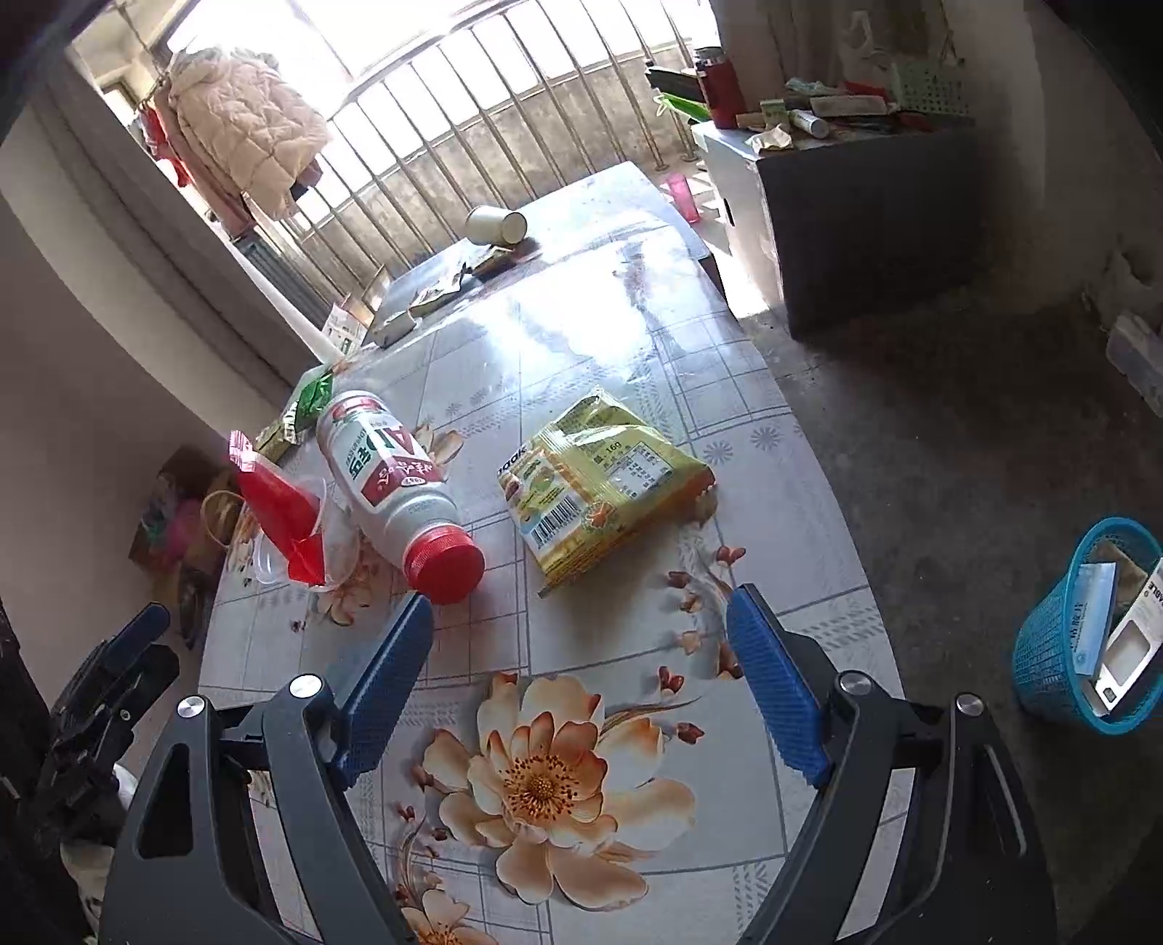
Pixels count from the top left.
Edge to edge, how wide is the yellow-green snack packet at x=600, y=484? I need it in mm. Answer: Close to 86 millimeters.
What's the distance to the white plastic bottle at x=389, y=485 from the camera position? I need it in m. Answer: The depth is 0.228 meters.
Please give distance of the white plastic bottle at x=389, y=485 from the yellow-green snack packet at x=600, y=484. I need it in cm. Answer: The distance is about 11.4 centimeters.
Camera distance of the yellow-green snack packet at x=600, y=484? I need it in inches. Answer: Roughly 8.2 inches.
